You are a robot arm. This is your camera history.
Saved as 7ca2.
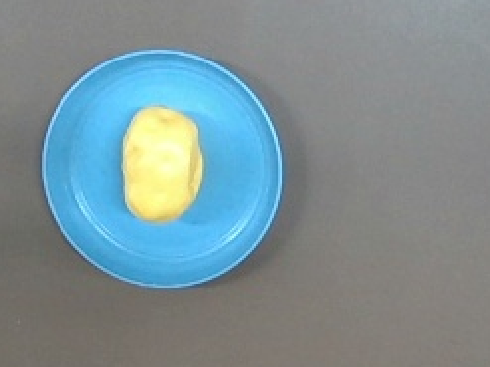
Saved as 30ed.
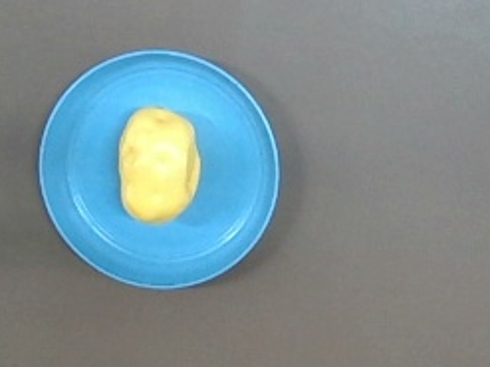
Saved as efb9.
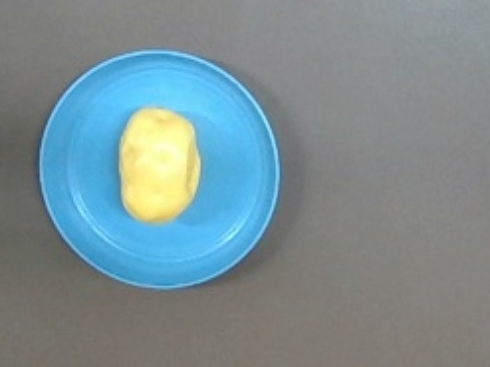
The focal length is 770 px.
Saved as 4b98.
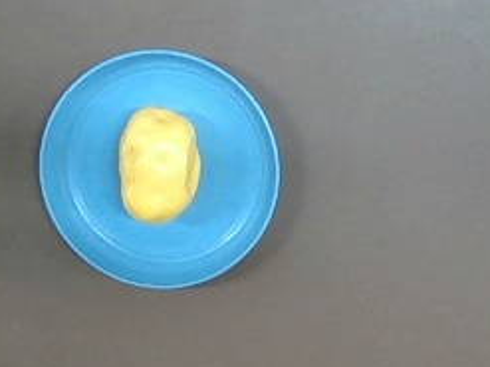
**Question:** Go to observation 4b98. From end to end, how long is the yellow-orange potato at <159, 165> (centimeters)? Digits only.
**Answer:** 9.1

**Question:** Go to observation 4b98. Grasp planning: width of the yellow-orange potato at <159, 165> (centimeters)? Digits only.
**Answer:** 6.3

